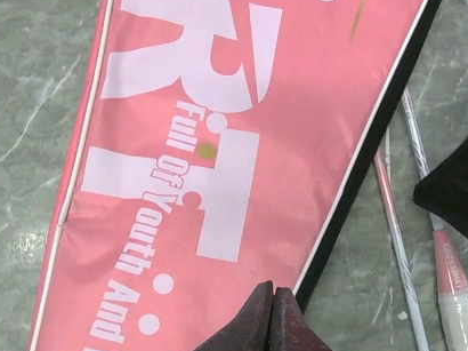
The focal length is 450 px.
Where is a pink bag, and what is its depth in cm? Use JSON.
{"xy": [243, 86], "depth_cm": 28.7}
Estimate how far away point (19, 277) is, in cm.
26.4
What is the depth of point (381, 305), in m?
0.309
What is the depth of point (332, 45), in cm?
30.1
